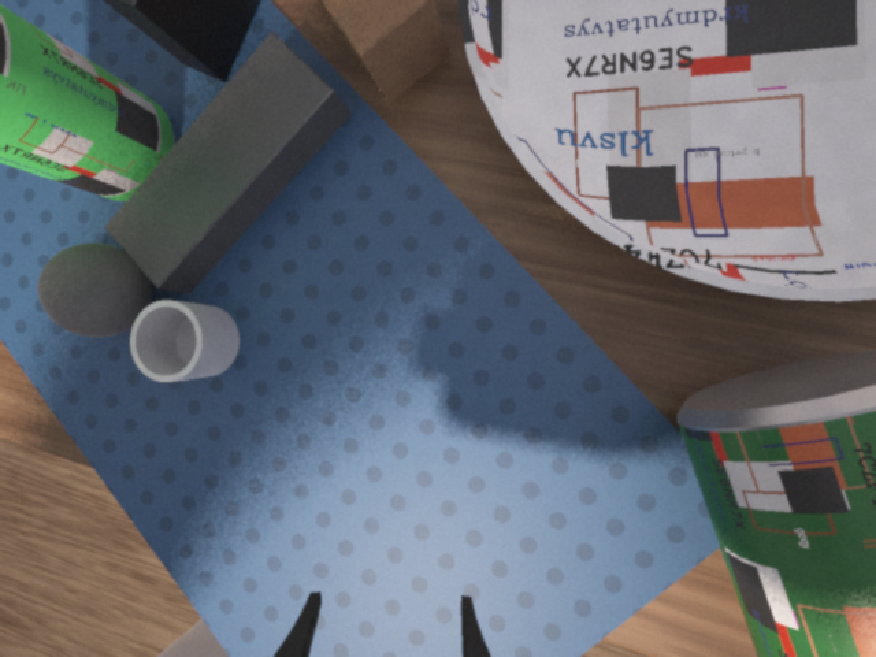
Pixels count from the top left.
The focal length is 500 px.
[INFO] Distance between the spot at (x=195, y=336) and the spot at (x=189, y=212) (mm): 58
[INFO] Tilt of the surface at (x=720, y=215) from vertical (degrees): 63
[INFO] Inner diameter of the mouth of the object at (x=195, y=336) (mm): 30
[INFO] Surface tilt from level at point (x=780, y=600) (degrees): 57
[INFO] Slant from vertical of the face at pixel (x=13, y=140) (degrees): 0
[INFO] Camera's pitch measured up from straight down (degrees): 11
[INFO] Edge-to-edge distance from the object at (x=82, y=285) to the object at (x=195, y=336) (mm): 8
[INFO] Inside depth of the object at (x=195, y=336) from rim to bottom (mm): 25
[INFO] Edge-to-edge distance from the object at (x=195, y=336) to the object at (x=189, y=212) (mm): 7
